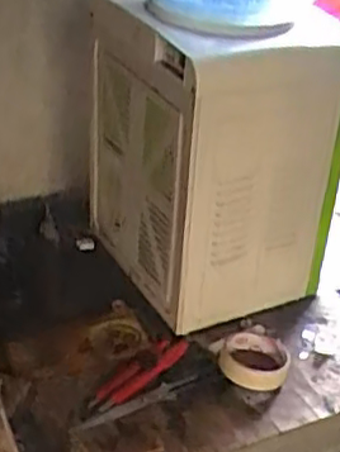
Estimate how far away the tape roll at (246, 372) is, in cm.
90.3
